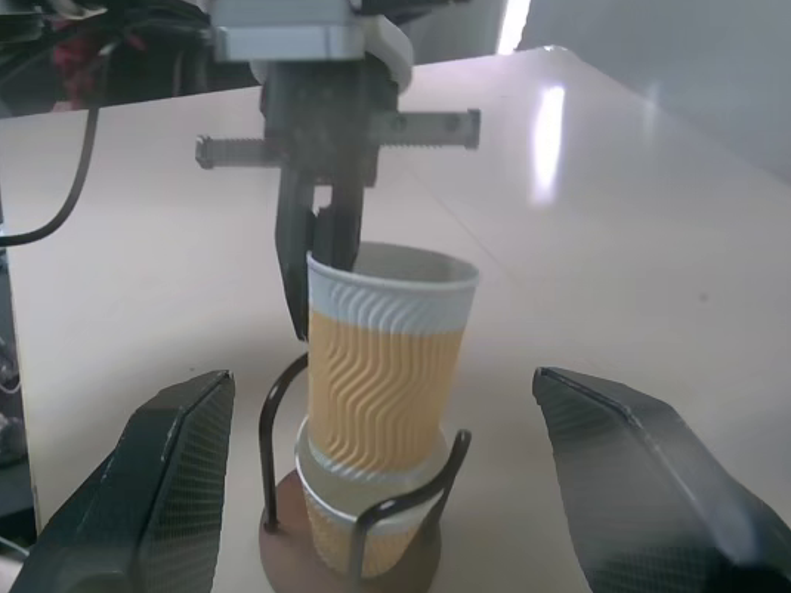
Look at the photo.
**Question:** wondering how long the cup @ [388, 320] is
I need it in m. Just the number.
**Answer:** 0.098

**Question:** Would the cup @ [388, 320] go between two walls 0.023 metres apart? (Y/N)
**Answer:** N

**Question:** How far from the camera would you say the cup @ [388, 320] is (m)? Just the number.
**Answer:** 0.201

